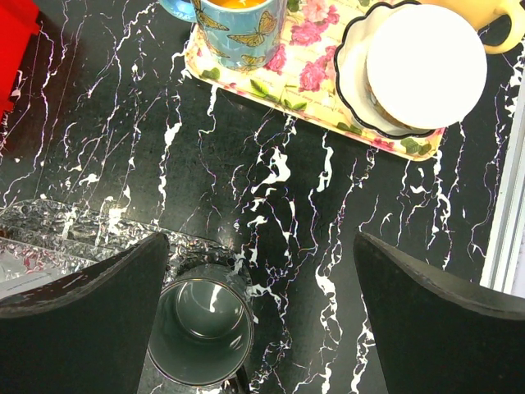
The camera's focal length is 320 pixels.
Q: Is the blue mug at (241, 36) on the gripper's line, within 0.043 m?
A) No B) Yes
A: B
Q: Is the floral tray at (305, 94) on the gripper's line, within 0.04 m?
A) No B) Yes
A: A
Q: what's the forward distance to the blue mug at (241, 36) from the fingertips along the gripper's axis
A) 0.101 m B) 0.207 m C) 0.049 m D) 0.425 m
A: B
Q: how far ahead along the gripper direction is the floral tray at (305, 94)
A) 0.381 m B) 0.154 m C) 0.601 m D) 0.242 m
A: D
